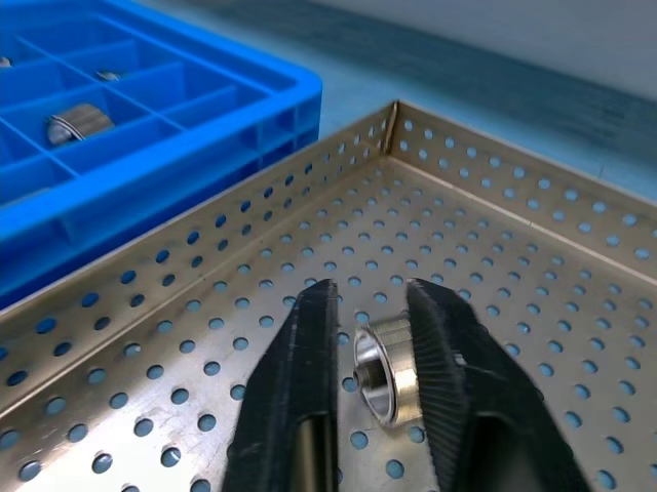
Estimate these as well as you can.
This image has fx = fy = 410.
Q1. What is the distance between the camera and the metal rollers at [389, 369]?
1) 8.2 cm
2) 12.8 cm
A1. 2) 12.8 cm

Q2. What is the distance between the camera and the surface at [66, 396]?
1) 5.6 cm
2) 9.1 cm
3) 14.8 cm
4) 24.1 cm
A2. 3) 14.8 cm

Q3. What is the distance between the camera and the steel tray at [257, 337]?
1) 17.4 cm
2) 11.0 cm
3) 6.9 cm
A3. 1) 17.4 cm

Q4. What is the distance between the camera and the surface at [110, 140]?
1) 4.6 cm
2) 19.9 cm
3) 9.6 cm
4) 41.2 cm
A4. 2) 19.9 cm

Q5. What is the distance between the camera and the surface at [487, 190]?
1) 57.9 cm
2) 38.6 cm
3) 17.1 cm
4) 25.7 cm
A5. 4) 25.7 cm

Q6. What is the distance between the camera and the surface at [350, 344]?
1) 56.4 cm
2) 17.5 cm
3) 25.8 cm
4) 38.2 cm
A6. 2) 17.5 cm

